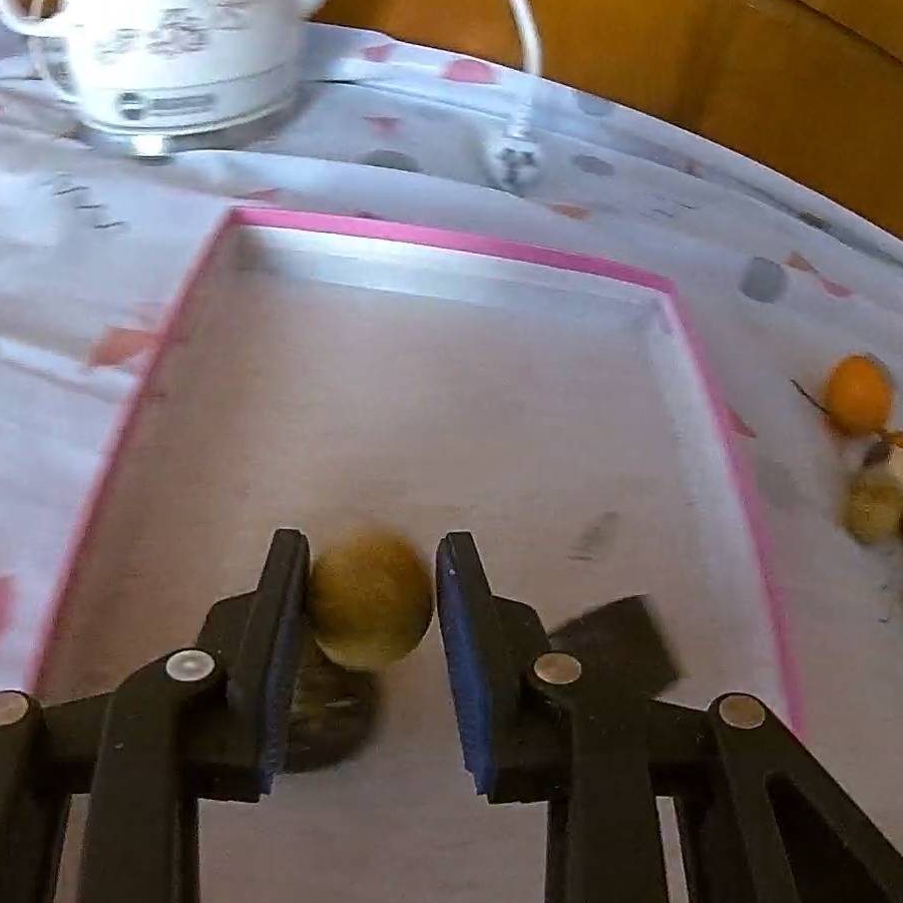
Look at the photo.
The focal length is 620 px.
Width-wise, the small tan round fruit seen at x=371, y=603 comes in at 0.023 metres.
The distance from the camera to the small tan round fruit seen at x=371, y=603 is 0.099 metres.
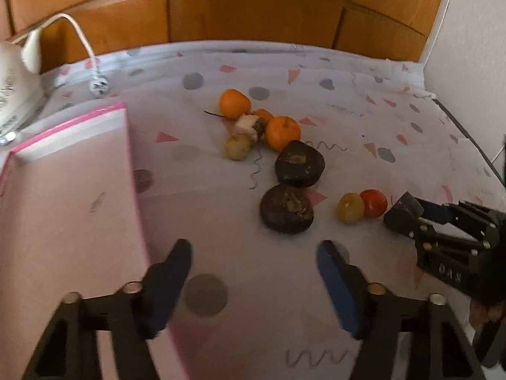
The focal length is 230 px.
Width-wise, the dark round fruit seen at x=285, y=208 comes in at 0.043 metres.
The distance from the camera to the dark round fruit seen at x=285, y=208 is 0.171 metres.
